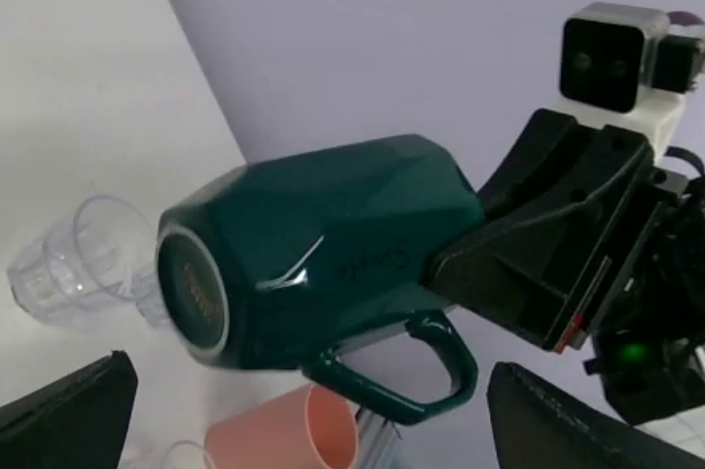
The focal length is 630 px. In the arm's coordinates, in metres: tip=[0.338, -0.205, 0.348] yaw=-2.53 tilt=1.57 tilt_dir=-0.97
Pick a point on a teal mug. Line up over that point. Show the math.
Teal mug: at (292, 261)
Going straight down, the gripper lands: left of the image
Offset right in the image ~ 0.008 m
Offset up in the image ~ 0.048 m
Image right, in the arm's axes = (cos(yaw), sin(yaw)) = (cos(-2.53), sin(-2.53)) = (-0.819, -0.574)
Image up, in the arm's axes = (-sin(yaw), cos(yaw)) = (0.574, -0.819)
Move = offset right * image right + offset up * image up = 0.008 * (-0.819, -0.574) + 0.048 * (0.574, -0.819) = (0.021, -0.044) m
Target = tip + move = (0.338, -0.205) + (0.021, -0.044) = (0.359, -0.249) m
Length of the move = sqrt(0.021**2 + (-0.044)**2) = 0.049 m
Lined up before the move (within 0.02 m)? 0.049 >= 0.02, so no
